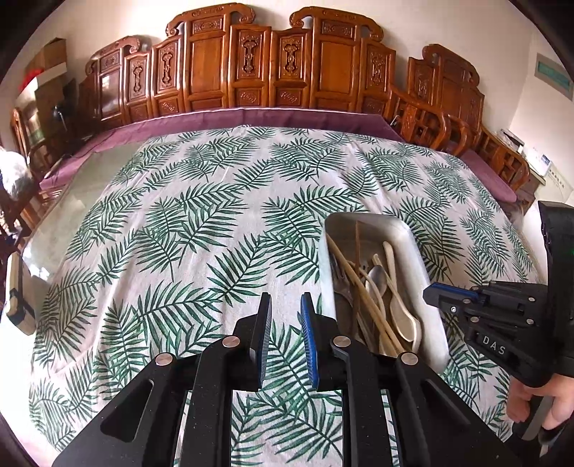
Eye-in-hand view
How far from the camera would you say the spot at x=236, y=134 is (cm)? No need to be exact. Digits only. 52
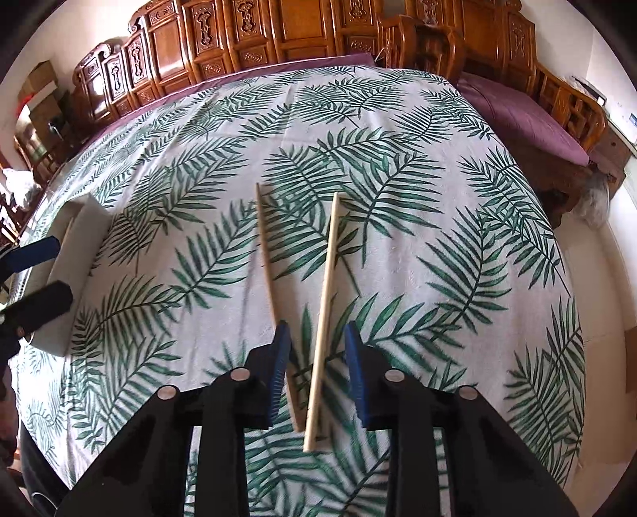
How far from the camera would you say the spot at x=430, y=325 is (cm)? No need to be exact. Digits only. 14
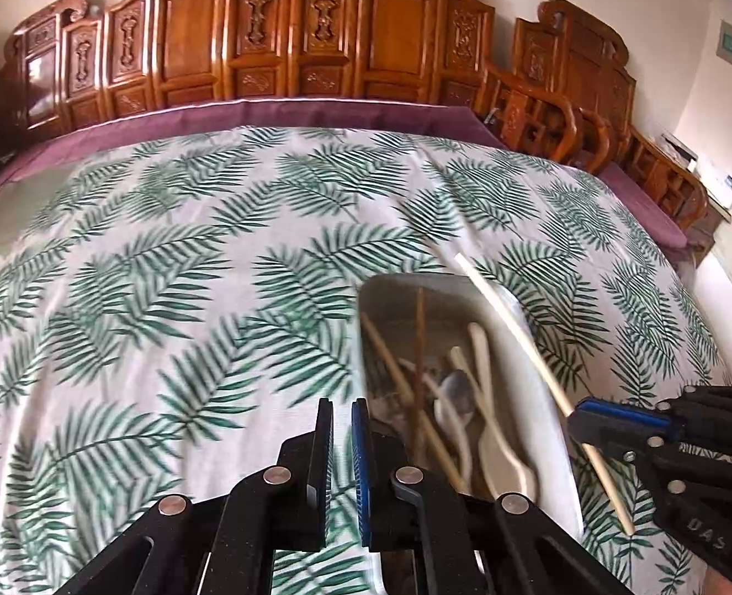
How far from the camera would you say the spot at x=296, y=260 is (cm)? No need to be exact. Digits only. 31
